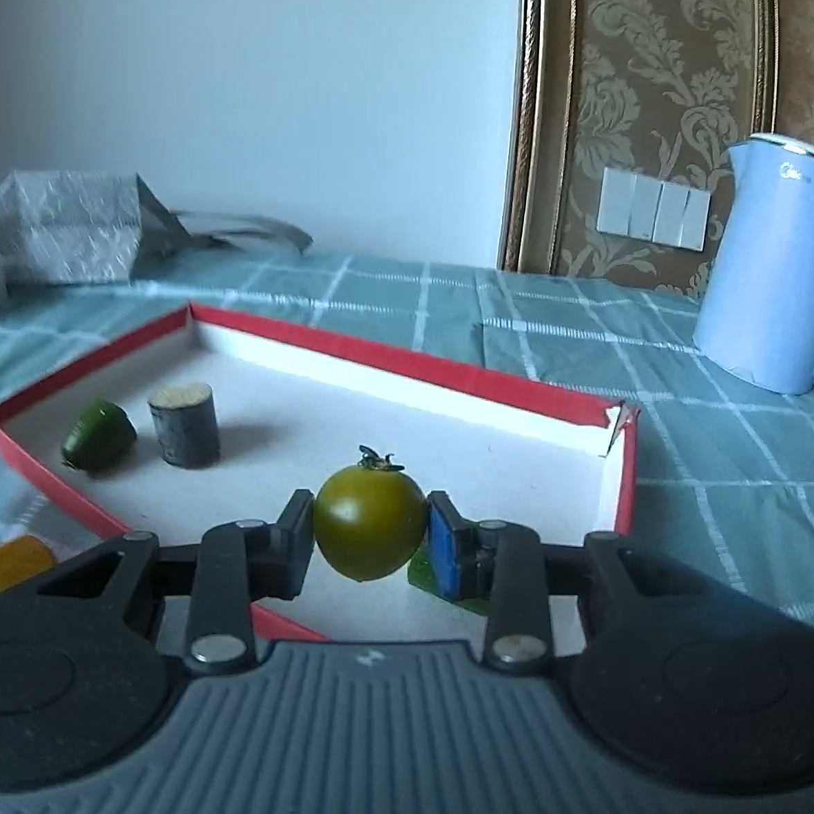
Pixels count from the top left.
Name the side of the green chunk located at (102, 436) where the green tomato located at (370, 508) isn't, left or right.
Answer: left
Which direction, right or left, would the green tomato located at (370, 508) need to go to end up on the other side of the yellow chunk located at (9, 564) as seen by the camera?
Answer: left
Would pushing the dark cylinder located at (182, 412) to the right, as seen from the camera, move it toward the yellow chunk located at (9, 564)?
Answer: no
